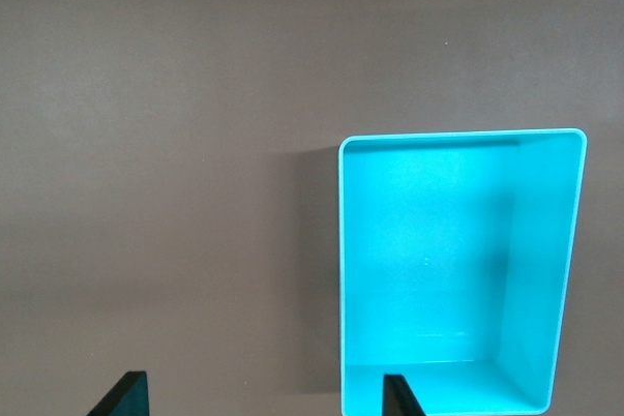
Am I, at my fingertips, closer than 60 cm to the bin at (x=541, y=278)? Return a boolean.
True
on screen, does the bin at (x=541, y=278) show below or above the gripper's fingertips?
Above
